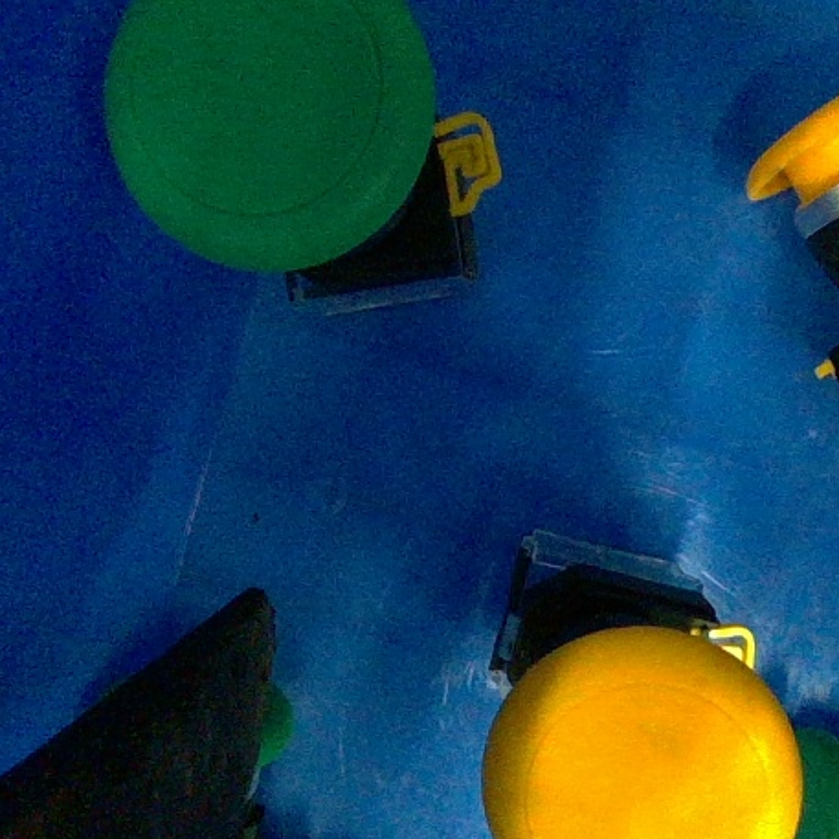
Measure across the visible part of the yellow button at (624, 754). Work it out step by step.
Physical size ≈ 3.6 cm
Edges: (485, 754), (797, 754)
Size in pixels = 797 - 485 = 312 px
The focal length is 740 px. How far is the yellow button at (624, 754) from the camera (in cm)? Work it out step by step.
Distance from the camera = focal length · physical size / size in pixels = 740 · 3.6 / 312 = 8.5 cm
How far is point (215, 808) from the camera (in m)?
0.085
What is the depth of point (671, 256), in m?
0.154
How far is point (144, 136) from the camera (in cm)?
8.5
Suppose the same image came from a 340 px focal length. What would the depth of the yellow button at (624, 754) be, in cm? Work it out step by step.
Distance from the camera = focal length · physical size / size in pixels = 340 · 3.6 / 312 = 3.9 cm
